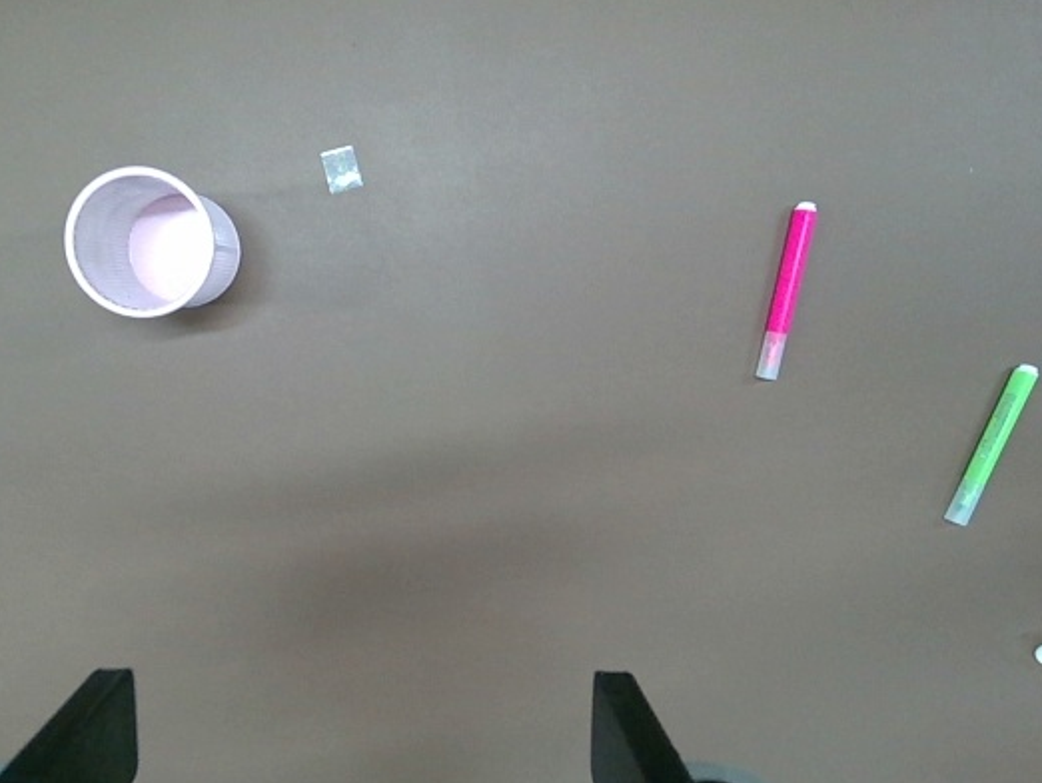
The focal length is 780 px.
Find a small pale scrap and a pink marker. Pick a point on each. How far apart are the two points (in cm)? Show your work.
Small pale scrap: at (340, 158), depth: about 55.3 cm
Pink marker: at (805, 212), depth: about 55.9 cm
Gap in the image plane: about 33.9 cm
Depth gap = 55.9 - 55.3 = 0.6 cm
Straight-line distance = sqrt(gap in the image plane^2 + depth gap^2) = sqrt(33.9^2 + 0.6^2) = 33.9 cm
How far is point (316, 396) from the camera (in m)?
0.577
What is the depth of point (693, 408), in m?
0.585
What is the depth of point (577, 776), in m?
0.626
